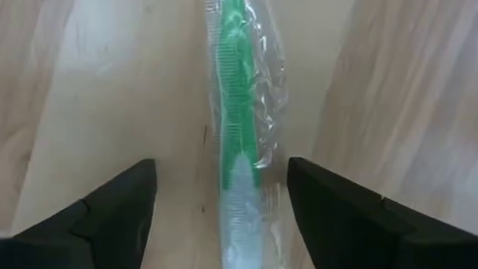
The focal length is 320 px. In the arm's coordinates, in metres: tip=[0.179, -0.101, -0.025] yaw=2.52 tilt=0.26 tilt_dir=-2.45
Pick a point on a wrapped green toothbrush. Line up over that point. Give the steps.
Wrapped green toothbrush: at (238, 121)
Spot straight below the gripper: (224, 170)
Offset right in the image ≈ 0.002 m
Offset up in the image ≈ 0.018 m
Image right, in the arm's axes = (cos(yaw), sin(yaw)) = (cos(2.52), sin(2.52)) = (-0.813, 0.582)
Image up, in the arm's axes = (-sin(yaw), cos(yaw)) = (-0.582, -0.813)
Move = offset right · image right + offset up · image up = 0.002 · (-0.813, 0.582) + 0.018 · (-0.582, -0.813) = (-0.012, -0.013) m
Target = tip + move = (0.179, -0.101) + (-0.012, -0.013) = (0.167, -0.114) m
Distance to move = √((-0.012)² + (-0.013)²) = 0.018 m
Lined up already (within 0.02 m)? 0.018 < 0.02, so yes
